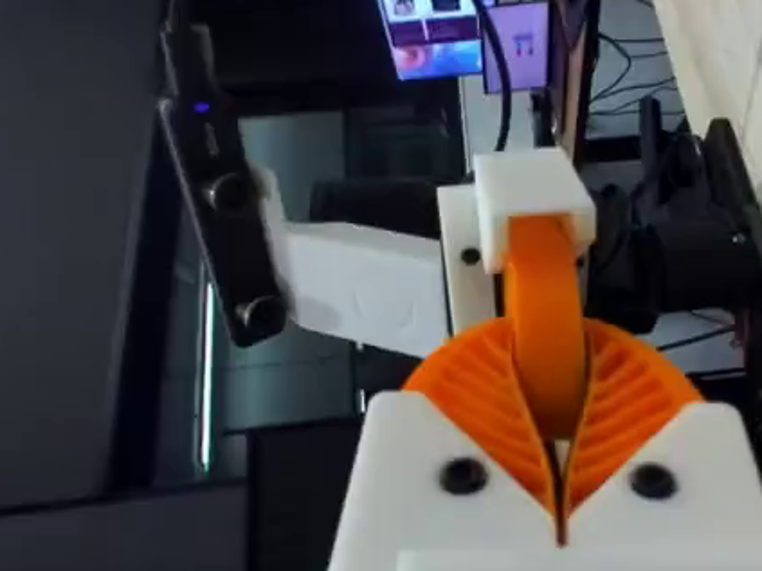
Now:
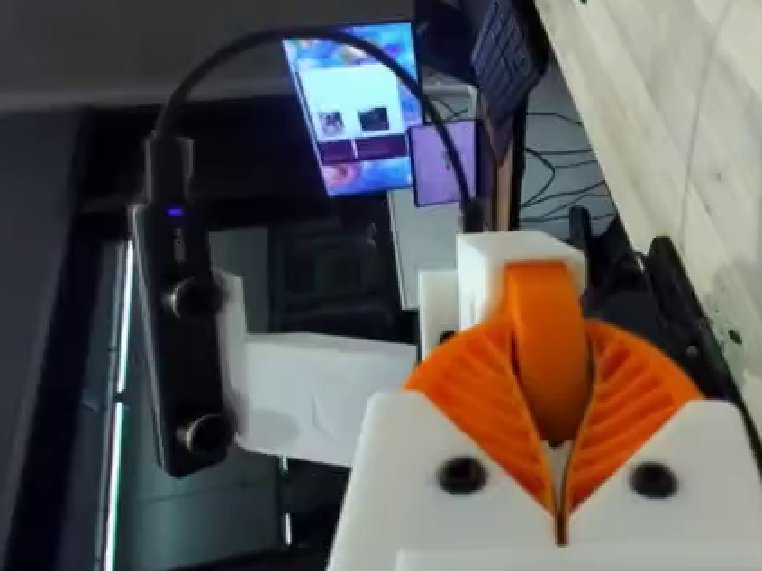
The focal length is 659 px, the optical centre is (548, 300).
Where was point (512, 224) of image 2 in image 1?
[580, 118]
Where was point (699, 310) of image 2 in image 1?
[752, 196]
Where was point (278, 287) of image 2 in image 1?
[353, 171]
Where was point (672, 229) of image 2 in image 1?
[733, 112]
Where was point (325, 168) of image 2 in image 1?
[396, 50]
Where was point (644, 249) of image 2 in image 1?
[701, 132]
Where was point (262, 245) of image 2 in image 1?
[337, 130]
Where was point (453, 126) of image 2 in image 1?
[527, 9]
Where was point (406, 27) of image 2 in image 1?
out of view
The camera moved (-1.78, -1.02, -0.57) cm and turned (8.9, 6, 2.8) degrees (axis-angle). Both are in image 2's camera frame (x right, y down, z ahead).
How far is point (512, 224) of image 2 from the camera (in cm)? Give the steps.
Same point in image 1: (580, 118)
Lens distortion: small
Corrected for the turn = (580, 118) rotated by (-8.9, -6, -2.8) degrees = (505, 225)
Parallax in x = 505 - 512 = -7 px, too small to triangulate
Estimated depth: about 185.5 cm
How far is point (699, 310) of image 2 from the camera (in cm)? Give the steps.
Same point in image 1: (752, 196)
Lens distortion: small
Corrected for the turn = (752, 196) rotated by (-8.9, -6, -2.8) degrees = (674, 293)
Parallax in x = 674 - 699 = -25 px
Pixels from centre = 674 - 548 = 126 px
Depth = (focal length * move right - pixels from centre * move ahead) / parallax = (659 * (-1.78) - 126 * (-0.57)) / (-25) = (-1173.02 - (-71.82)) / (-25) = -1101.2 / (-25) = 44.0 cm
